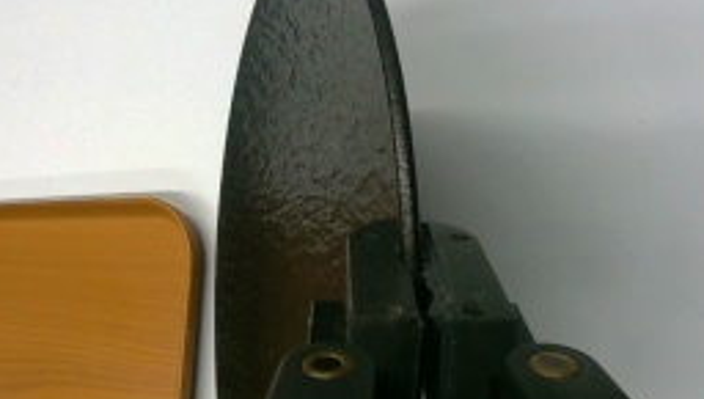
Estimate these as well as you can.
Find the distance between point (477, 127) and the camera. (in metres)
It's roughly 0.240 metres from the lens.

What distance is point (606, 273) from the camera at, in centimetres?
It's roughly 20.8 centimetres from the lens.

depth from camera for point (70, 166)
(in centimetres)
About 35.0 centimetres from the camera.

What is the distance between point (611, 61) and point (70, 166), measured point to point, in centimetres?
Best guess: 29.2 centimetres.

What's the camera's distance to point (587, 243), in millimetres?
213 millimetres.

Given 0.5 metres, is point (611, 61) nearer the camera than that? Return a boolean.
true

